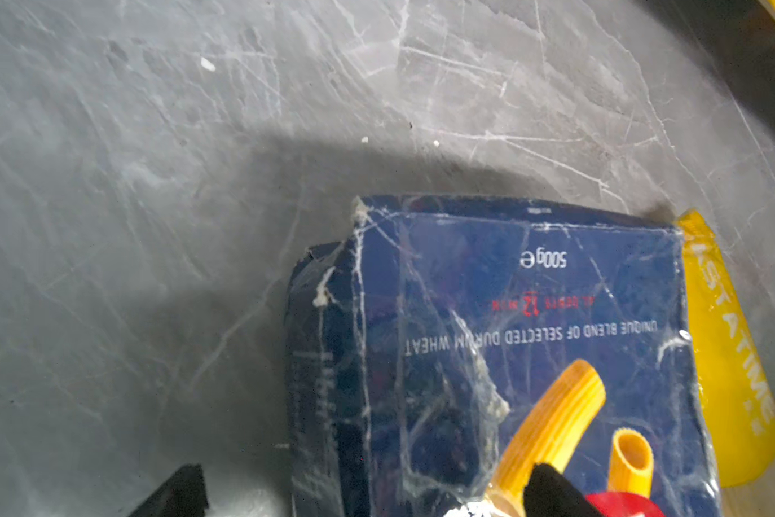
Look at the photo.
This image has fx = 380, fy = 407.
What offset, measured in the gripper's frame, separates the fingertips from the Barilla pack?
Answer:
It needs 1.3 inches to the right, 0.9 inches up and 1.2 inches forward.
